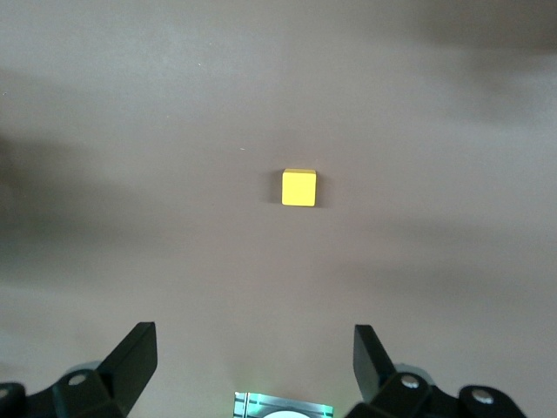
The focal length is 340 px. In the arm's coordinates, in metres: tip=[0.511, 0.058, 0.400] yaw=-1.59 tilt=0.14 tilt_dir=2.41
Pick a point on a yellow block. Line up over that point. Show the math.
Yellow block: at (298, 182)
Going straight down, the gripper lands at: (293, 196)
Error right in the picture ≈ 0.010 m
Error up in the picture ≈ 0.022 m
Picture right, in the arm's axes = (cos(yaw), sin(yaw)) = (cos(-1.59), sin(-1.59)) = (-0.019, -1.000)
Picture up, in the arm's axes = (-sin(yaw), cos(yaw)) = (1.000, -0.019)
Move = error right · picture right + error up · picture up = 0.010 · (-0.019, -1.000) + 0.022 · (1.000, -0.019) = (0.022, -0.010) m
Goal = tip + move = (0.511, 0.058) + (0.022, -0.010) = (0.533, 0.048) m
Distance to move = √(0.022² + (-0.010)²) = 0.024 m
Already lined up (within 0.02 m)? 0.024 ≥ 0.02, so no
